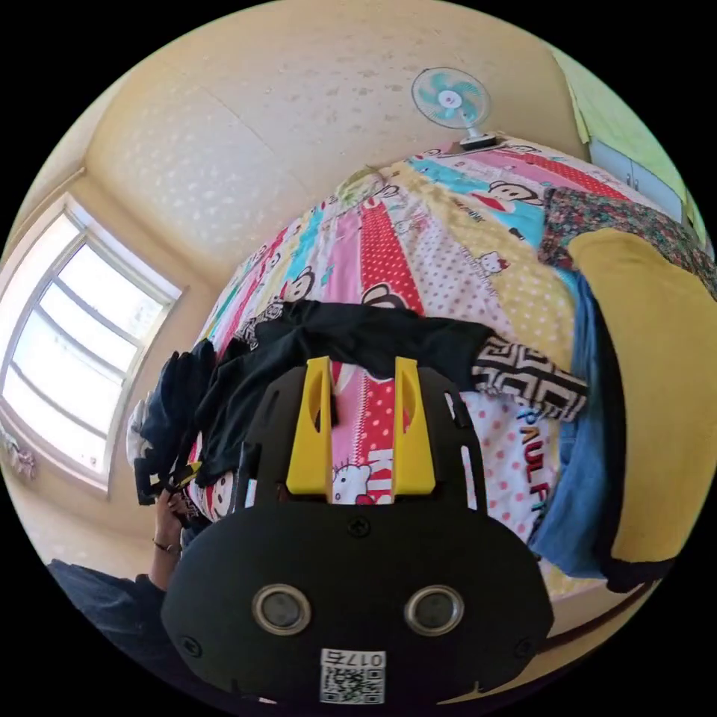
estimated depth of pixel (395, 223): 58.0 centimetres.
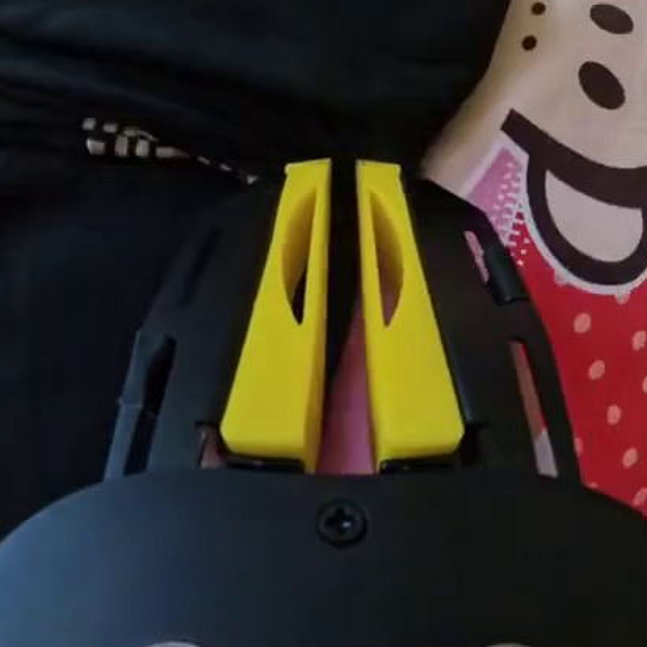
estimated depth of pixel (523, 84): 18.0 centimetres.
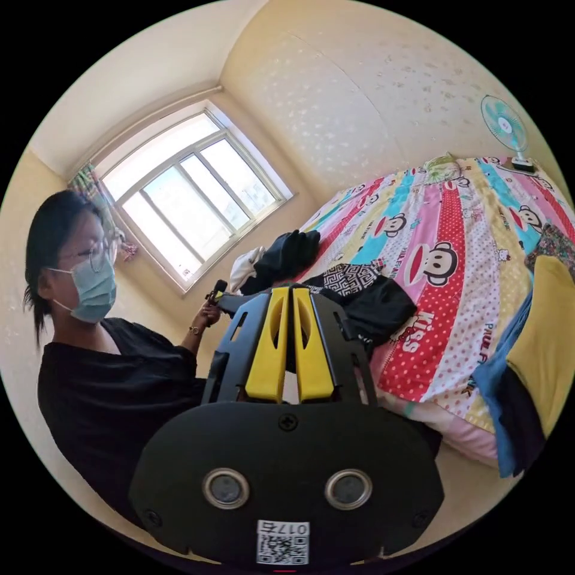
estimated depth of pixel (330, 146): 159.8 centimetres.
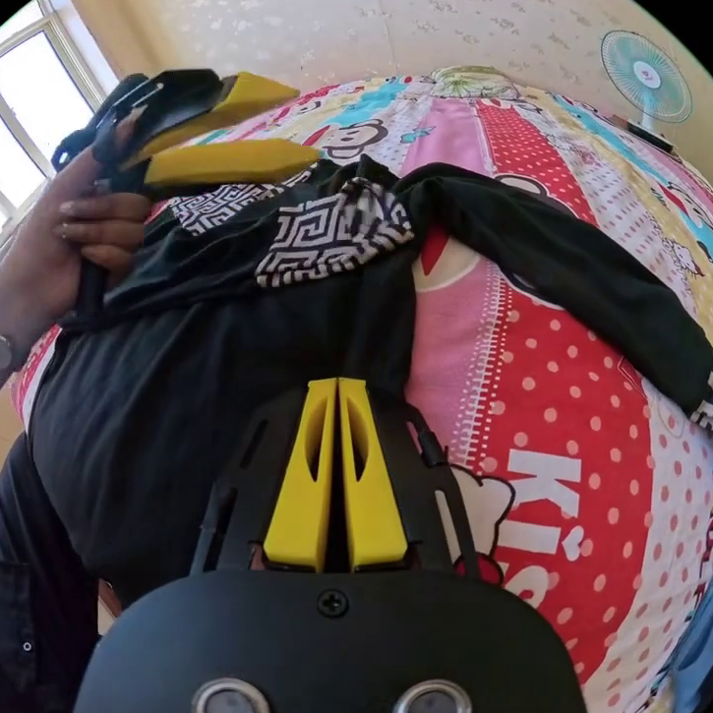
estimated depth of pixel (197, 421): 17.4 centimetres.
